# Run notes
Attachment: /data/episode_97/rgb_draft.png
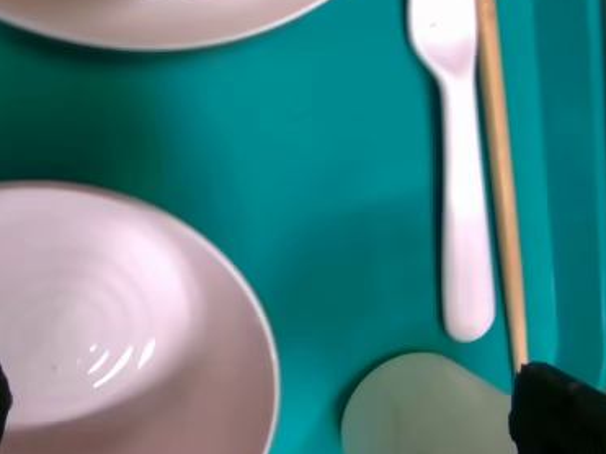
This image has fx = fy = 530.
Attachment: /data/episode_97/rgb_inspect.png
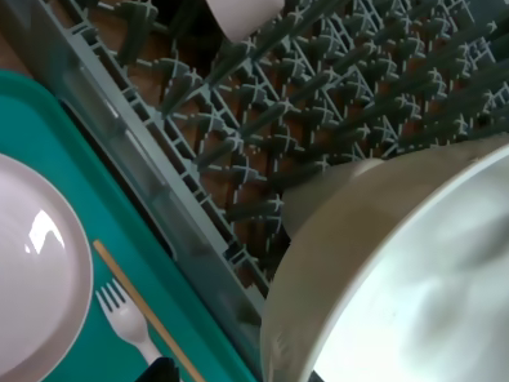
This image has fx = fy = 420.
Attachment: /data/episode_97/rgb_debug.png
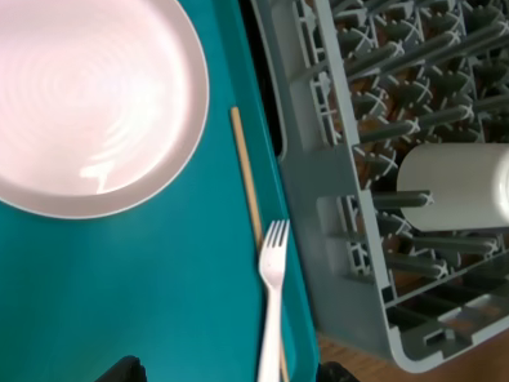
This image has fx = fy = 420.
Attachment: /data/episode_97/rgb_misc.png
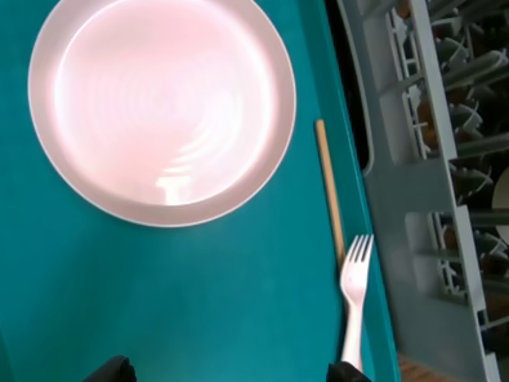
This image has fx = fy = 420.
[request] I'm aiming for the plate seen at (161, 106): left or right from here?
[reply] left
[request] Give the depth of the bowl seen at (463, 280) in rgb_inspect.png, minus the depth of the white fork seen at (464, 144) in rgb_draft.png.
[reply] -0.053 m
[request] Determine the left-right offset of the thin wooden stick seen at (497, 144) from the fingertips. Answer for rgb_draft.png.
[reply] right 0.088 m
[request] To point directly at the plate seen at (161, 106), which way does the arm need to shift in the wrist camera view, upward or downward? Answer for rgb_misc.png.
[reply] up
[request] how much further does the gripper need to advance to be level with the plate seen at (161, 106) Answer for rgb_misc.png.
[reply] about 0.246 m
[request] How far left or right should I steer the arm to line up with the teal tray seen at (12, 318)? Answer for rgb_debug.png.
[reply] left 0.153 m
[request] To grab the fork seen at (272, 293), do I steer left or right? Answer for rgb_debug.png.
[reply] right
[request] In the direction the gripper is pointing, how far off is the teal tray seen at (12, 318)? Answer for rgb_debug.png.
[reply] about 0.163 m
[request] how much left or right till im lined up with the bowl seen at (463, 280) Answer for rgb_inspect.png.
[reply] right 0.076 m
